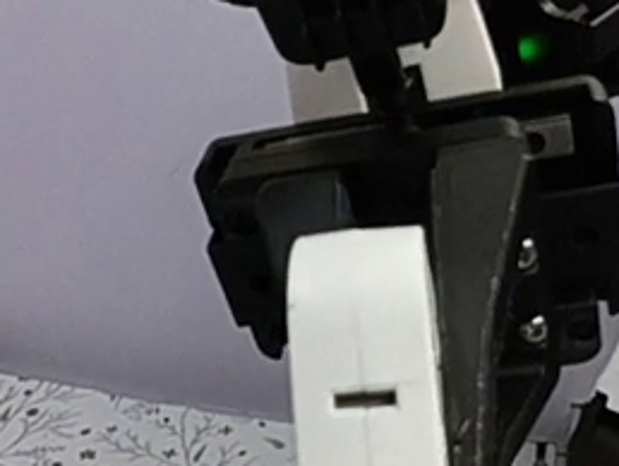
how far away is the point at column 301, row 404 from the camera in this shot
94 mm

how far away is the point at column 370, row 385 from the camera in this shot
92 mm

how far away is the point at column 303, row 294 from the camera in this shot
95 mm

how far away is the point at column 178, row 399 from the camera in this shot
918 mm

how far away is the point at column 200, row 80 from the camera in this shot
765 mm

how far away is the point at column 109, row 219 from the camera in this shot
856 mm

